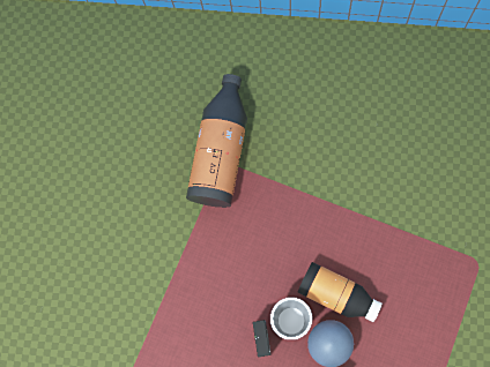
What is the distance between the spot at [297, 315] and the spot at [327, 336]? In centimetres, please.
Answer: 8.0
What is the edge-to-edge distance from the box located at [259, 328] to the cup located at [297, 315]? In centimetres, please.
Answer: 1.0
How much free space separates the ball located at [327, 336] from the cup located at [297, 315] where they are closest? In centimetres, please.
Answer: 0.7
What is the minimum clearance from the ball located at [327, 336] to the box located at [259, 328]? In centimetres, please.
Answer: 5.5
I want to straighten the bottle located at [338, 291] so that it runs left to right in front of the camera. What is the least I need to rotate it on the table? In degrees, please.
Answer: 27
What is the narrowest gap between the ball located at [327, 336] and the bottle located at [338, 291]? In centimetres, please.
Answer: 1.2
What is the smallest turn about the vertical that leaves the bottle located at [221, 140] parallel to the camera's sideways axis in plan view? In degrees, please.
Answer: 80
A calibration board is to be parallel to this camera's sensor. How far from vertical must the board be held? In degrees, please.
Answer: 76
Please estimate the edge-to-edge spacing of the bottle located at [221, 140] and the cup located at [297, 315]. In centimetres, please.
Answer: 16.7
